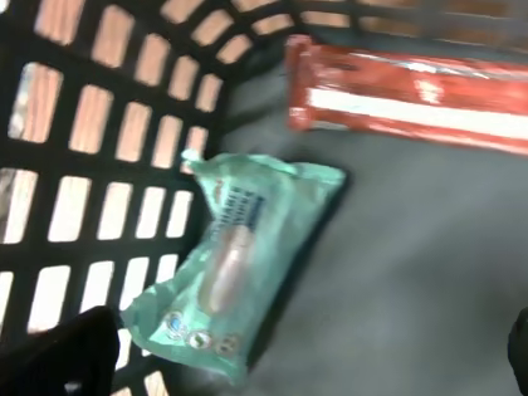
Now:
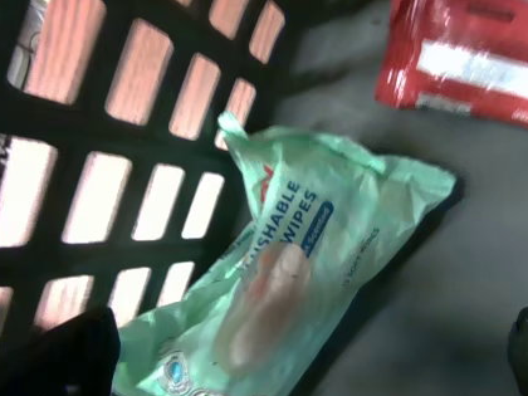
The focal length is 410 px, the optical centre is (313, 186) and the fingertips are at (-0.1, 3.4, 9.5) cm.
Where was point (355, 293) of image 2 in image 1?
[290, 259]
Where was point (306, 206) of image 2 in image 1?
[246, 201]
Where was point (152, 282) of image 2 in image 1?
[151, 267]
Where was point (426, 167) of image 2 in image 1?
[323, 168]
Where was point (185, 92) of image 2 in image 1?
[159, 139]
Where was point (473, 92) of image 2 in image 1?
[345, 116]
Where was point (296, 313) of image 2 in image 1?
[248, 270]
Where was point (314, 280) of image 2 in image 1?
[258, 247]
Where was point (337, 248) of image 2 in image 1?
[270, 225]
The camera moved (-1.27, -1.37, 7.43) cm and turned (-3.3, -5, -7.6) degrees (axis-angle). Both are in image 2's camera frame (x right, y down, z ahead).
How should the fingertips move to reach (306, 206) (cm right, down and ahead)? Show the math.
Match in image 1: (246, 201)
Lens distortion: small
Without the rotation = (246, 201) rotated by (3.3, 5, 7.6) degrees = (282, 171)
Disparity in y = 171 - 206 = -35 px
Pixels from centre = 171 - 186 = -15 px
Depth = (focal length * move down - pixels from centre * move ahead) / disparity = (410 * (-1.37) - (-15) * 7.43) / (-35) = (-561.7 - (-111.45)) / (-35) = -450.25 / (-35) = 12.9 cm
Right of the camera = (x - centre x) * depth / focal length = (306 - 313) * 12.9 / 410 = -0.2 cm
Down from the camera = (y - centre y) * depth / focal length = (206 - 186) * 12.9 / 410 = 0.6 cm
From the fingertips = (right, down, depth) - fingertips = (-0.2, 0.6, 12.9) - (-0.1, 3.4, 9.5) = (-0.1, -2.8, 3.4) cm
If I closed now, would that point be between the fingertips? no
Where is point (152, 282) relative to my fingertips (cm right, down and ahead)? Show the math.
Match in image 1: (151, 267)
Lens distortion: small
Without the rotation = (151, 267) rotated by (3.3, 5, 7.6) degrees = (185, 222)
Disparity in y = 222 - 282 = -60 px
Pixels from centre = 222 - 186 = 36 px
Depth = (focal length * move down - pixels from centre * move ahead) / disparity = (410 * (-1.37) - 36 * 7.43) / (-60) = (-561.7 - 267.48) / (-60) = -829.18 / (-60) = 13.8 cm
Right of the camera = (x - centre x) * depth / focal length = (152 - 313) * 13.8 / 410 = -5.4 cm
Down from the camera = (y - centre y) * depth / focal length = (282 - 186) * 13.8 / 410 = 3.2 cm
From the fingertips = (right, down, depth) - fingertips = (-5.4, 3.2, 13.8) - (-0.1, 3.4, 9.5) = (-5.3, -0.2, 4.3) cm
If I closed now, would that point be between the fingertips? no
